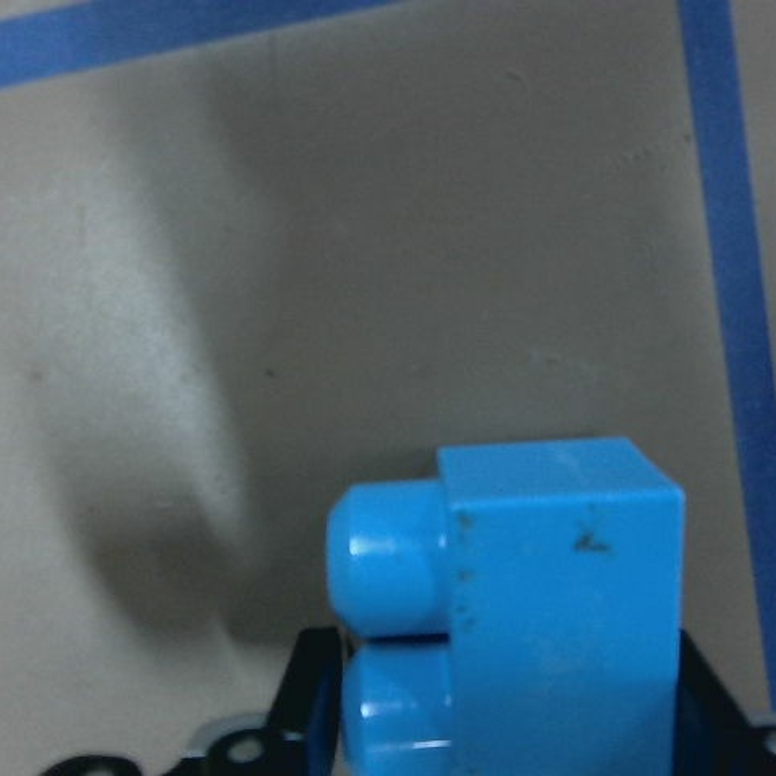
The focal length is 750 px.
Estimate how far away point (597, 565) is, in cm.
11.9
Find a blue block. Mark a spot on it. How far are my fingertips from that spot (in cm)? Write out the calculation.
Where the fingertips would meet: at (500, 660), depth ~ 16.0 cm
Blue block: at (537, 556), depth ~ 11.9 cm
Ahead = object depth - fingertip depth = 11.9 - 16.0 = -4.1 cm
Right of the fingertips ~ 0.3 cm
Down from the fingertips ~ -3.1 cm
Distance = sqrt(ahead**2 + right**2 + down**2) = sqrt((-4.1)**2 + 0.3**2 + (-3.1)**2) = 5.1 cm
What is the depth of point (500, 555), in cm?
11.9
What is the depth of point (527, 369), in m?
0.147
